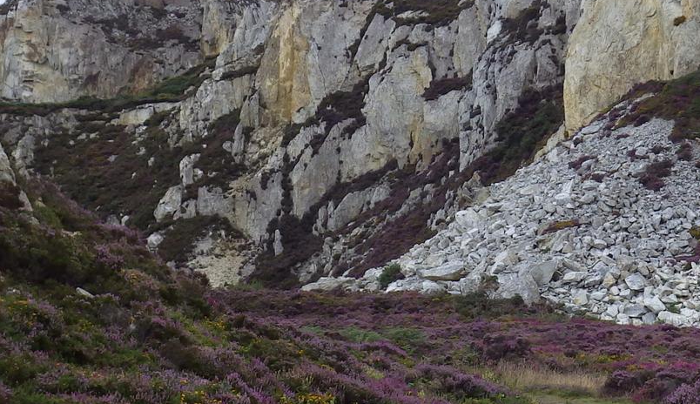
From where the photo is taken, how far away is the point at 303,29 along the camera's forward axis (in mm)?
82805

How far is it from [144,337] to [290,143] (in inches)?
2516

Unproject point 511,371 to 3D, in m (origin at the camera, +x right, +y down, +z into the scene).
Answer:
(4.93, 5.13, 22.21)

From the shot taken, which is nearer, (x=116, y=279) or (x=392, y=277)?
(x=116, y=279)

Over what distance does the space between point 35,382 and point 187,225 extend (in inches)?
2707

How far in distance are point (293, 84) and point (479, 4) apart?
70.5 feet

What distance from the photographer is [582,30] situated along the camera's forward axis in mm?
60456

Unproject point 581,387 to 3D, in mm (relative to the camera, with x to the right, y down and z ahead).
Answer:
(6719, 5400, 20859)

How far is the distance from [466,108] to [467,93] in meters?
1.75

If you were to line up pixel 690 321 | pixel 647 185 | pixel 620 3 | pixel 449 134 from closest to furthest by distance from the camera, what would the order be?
pixel 690 321, pixel 647 185, pixel 620 3, pixel 449 134

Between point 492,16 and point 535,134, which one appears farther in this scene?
point 492,16

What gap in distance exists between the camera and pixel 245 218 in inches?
3042

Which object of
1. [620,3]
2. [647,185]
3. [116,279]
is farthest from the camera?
[620,3]

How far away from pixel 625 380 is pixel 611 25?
44.2 metres

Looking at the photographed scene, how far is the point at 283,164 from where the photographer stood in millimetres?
77119

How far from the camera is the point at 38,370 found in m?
10.9

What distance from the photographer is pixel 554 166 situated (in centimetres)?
5029

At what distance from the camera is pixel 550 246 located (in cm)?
4068

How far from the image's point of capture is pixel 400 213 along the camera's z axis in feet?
213

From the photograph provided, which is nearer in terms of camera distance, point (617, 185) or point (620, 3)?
point (617, 185)

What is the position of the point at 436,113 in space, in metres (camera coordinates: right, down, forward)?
(8.39, -8.16, 70.49)

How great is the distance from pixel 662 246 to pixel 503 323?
41.9 ft

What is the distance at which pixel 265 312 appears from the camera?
3623cm
